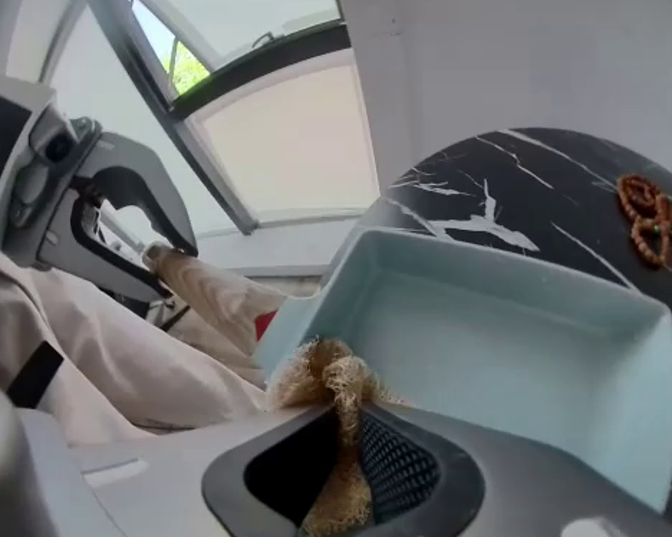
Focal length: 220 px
If I'm looking through this camera, how far away is the pan at (501,351) (m)? Answer in JSON.
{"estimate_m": 0.096}
Which one is closer up, the point at (527,296) or the point at (343,203)? Answer in JSON.
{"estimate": "point at (527,296)"}
I'm trying to figure out if the point at (203,237) or the point at (270,210) is closer to the camera. Which? Answer in JSON.
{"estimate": "point at (270,210)"}
what's the real distance the point at (276,333) to the pan at (501,351)
[m] Answer in JSON.
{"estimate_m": 0.125}
Give the depth of the point at (276,333) relative to the camera. [m] Answer in JSON.
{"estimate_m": 0.109}
Guess how far the point at (361,187) is from the lens. [m] Answer in JSON.
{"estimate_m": 1.115}
